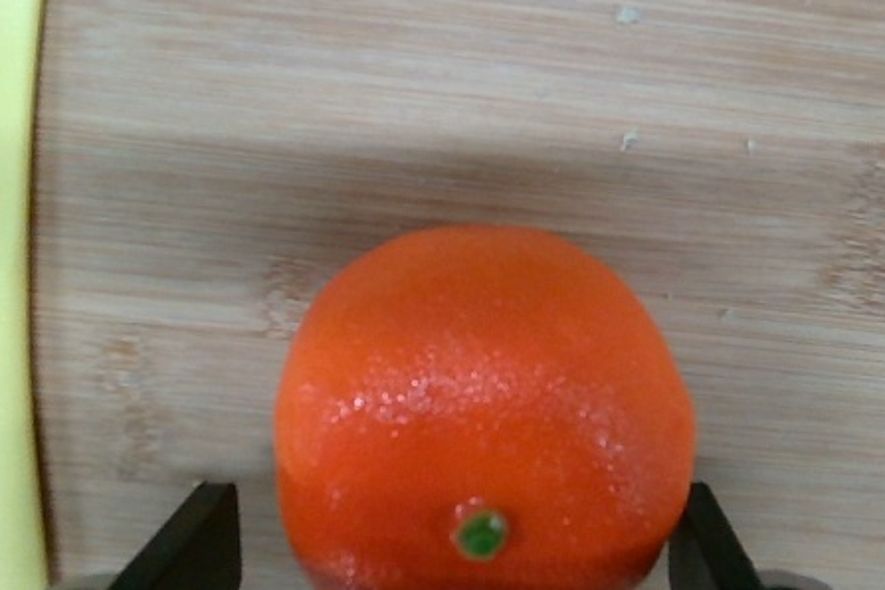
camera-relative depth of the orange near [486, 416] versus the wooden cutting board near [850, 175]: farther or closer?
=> closer
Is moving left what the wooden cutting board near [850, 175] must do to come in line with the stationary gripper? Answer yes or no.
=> yes
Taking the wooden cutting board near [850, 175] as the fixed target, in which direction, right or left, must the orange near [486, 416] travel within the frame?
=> right
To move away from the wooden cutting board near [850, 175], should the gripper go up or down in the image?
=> down
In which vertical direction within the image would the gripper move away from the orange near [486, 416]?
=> down
